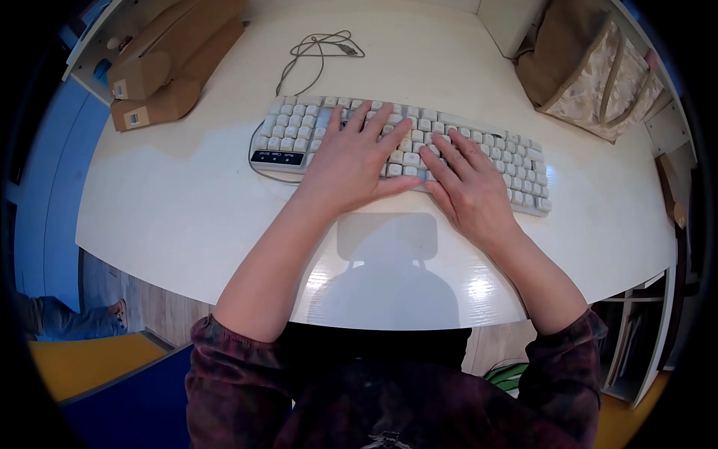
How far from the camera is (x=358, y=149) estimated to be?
0.236 meters

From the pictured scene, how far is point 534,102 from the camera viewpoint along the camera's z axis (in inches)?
11.40

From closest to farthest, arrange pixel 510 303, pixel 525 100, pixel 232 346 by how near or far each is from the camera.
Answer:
pixel 232 346 → pixel 510 303 → pixel 525 100

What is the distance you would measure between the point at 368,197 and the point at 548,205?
0.259 metres

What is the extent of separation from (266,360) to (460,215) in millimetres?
268

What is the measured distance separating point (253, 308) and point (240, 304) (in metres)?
0.016

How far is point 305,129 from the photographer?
0.917ft

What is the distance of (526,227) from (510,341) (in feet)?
3.296

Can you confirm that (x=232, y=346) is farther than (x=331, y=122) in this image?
No

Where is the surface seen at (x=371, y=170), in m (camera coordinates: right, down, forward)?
(0.019, -0.053, 0.240)

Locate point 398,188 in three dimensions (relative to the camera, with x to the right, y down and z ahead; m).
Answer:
(0.049, -0.035, 0.250)

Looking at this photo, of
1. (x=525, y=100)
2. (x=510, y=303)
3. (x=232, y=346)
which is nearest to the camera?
(x=232, y=346)

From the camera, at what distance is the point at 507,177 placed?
256mm

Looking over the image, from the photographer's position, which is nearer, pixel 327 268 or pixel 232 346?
pixel 232 346

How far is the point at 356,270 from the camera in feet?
0.864

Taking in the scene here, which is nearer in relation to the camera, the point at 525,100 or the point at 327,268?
the point at 327,268

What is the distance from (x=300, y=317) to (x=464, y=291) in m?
0.204

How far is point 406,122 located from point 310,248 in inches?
7.49

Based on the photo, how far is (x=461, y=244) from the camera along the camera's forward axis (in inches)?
10.30

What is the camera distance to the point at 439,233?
267 mm

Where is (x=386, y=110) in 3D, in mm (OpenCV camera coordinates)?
(42, -140, 270)

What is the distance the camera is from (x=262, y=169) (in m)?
0.274

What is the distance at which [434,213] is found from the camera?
0.273m
